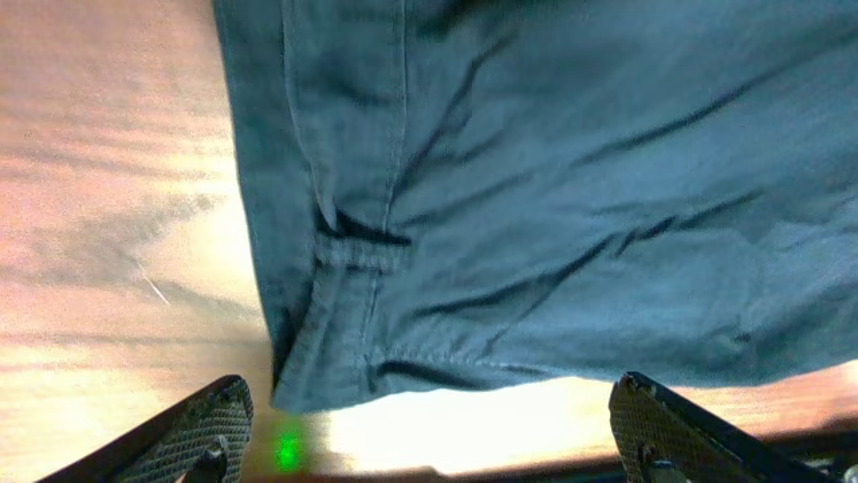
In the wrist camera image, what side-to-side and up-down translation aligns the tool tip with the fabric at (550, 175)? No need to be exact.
Right 2 inches / up 1 inch
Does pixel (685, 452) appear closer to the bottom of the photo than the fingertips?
Yes
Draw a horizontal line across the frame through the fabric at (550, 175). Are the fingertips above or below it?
Below
